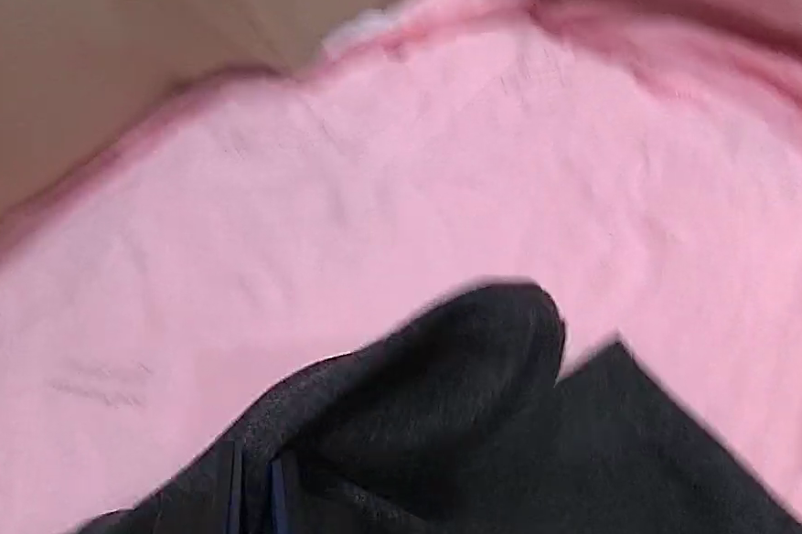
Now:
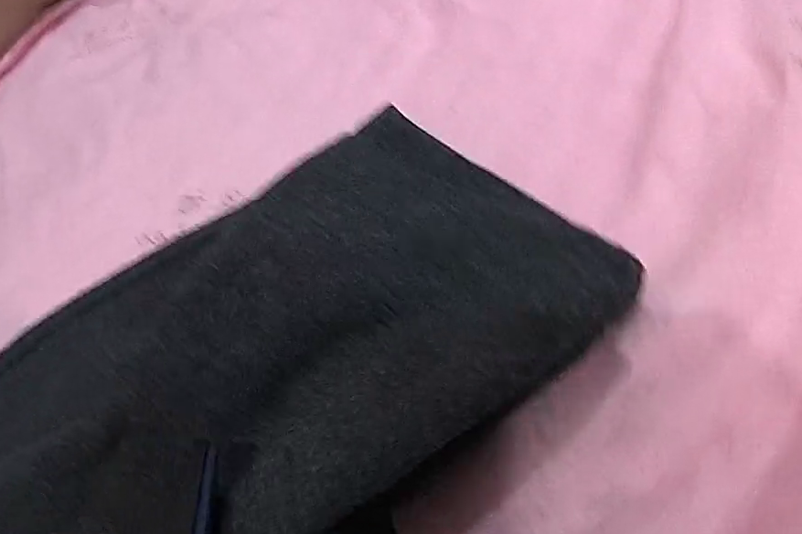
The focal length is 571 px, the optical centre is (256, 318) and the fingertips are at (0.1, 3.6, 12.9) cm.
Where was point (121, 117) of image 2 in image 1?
[304, 257]
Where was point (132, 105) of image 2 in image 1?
[316, 246]
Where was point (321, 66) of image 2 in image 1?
[534, 264]
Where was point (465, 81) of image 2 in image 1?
[679, 325]
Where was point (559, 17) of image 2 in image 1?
[756, 269]
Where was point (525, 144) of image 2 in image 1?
[729, 402]
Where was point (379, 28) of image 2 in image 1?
[591, 236]
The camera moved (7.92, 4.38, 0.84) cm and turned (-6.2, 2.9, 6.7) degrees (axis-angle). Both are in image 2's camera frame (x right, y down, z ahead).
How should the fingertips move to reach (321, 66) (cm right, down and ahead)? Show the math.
Same point in image 1: (534, 264)
Lens distortion: too large to triangulate
Depth by eye ≈ 21.5 cm
Right of the camera ≈ 2.6 cm
Down from the camera ≈ -10.3 cm
Offset = (right, down, depth) - fingertips = (2.6, -10.3, 21.5) - (0.1, 3.6, 12.9) = (2.5, -13.9, 8.6) cm
Between the fingers? no
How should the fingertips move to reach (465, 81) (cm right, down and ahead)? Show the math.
Same point in image 1: (679, 325)
Lens distortion: too large to triangulate
Depth by eye ≈ 16.6 cm
Right of the camera ≈ 6.8 cm
Down from the camera ≈ -7.7 cm
Offset = (right, down, depth) - fingertips = (6.8, -7.7, 16.6) - (0.1, 3.6, 12.9) = (6.7, -11.3, 3.7) cm
Between the fingers? no
